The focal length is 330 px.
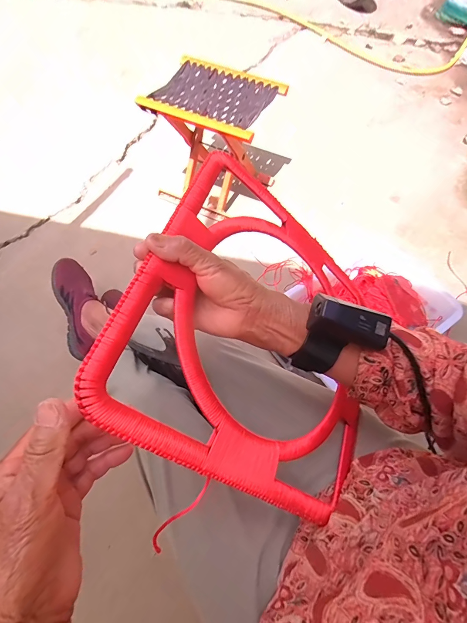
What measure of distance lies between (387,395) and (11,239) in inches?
45.41

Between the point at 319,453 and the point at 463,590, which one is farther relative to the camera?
the point at 319,453

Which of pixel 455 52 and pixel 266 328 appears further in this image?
pixel 455 52

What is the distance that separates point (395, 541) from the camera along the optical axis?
25.1 centimetres

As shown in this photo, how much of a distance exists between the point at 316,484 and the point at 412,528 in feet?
0.579

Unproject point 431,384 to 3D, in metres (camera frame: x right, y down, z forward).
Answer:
(0.181, 0.067, 0.298)

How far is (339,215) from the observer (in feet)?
3.734

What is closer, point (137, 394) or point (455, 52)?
point (137, 394)

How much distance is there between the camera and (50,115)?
136.3cm

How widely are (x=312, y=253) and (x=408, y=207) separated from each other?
2.918 feet

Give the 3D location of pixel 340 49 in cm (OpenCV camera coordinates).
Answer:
(57.8, -141.6, 176.0)

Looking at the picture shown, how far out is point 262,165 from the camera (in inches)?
49.57

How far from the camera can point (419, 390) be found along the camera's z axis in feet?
1.021

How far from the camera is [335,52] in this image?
5.879 ft

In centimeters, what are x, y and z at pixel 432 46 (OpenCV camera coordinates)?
(112.4, -149.9, 184.2)

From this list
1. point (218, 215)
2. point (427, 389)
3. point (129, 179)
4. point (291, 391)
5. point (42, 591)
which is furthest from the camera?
point (129, 179)

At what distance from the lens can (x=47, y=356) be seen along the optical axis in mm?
855

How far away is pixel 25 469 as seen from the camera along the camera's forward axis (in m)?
0.188

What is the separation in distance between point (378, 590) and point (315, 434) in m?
0.148

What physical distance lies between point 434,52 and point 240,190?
1600 mm

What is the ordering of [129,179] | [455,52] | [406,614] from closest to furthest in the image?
[406,614], [129,179], [455,52]

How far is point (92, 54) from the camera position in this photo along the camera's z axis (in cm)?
153.1

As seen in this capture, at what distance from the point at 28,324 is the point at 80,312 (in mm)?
309
